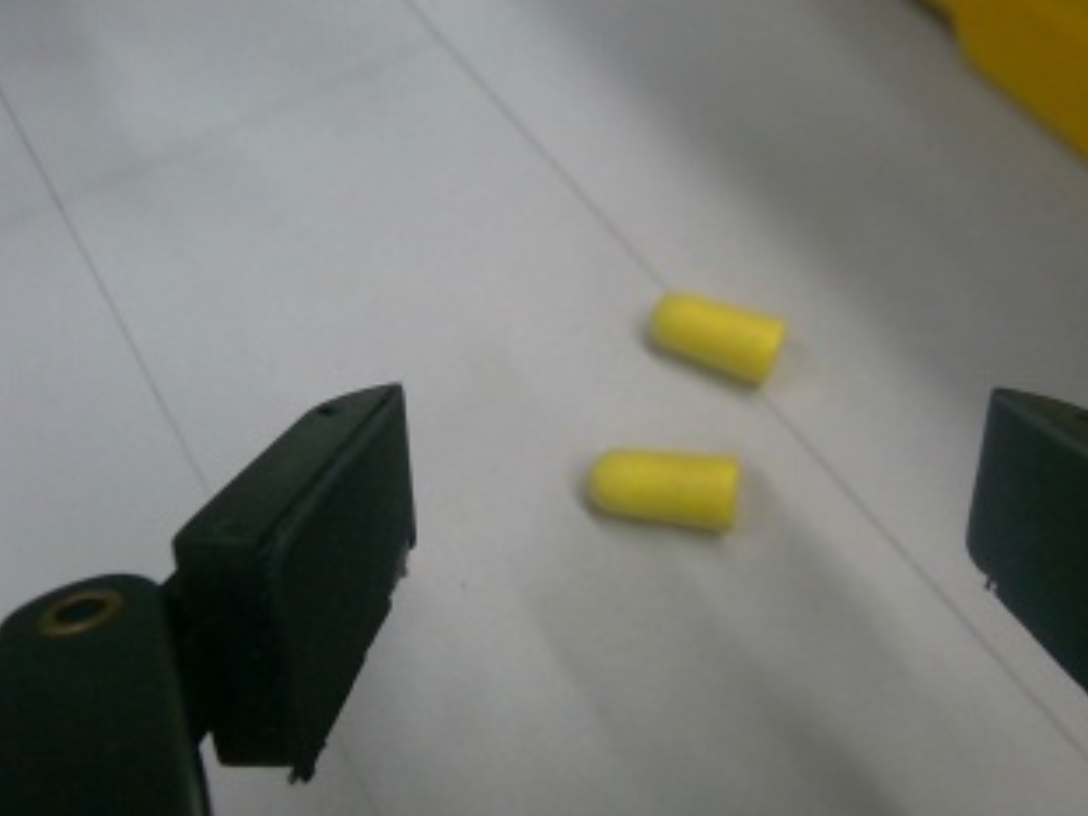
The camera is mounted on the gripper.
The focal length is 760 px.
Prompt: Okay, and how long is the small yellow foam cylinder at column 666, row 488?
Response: 2.4cm

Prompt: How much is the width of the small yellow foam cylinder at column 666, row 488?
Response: 1.1cm

